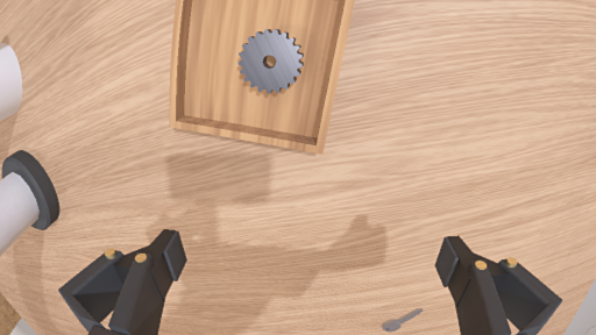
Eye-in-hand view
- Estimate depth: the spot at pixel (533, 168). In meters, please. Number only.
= 0.176
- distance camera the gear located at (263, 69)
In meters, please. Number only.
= 0.159
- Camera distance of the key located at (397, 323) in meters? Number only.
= 0.262
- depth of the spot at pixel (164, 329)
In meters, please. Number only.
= 0.325
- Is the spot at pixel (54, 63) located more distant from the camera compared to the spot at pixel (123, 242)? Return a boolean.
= False
